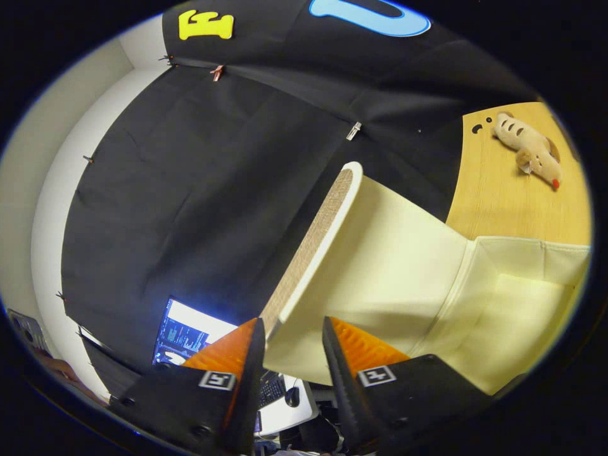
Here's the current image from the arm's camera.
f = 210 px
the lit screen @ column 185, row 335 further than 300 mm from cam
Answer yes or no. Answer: Yes.
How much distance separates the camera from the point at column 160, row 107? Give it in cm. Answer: About 67.1 cm.
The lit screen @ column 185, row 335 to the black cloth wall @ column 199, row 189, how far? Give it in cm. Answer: About 63.2 cm.
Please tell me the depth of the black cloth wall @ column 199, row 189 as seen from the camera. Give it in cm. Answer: About 70.1 cm.
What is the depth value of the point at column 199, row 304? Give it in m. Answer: About 0.693 m.
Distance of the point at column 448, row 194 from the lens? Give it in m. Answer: About 0.800 m.
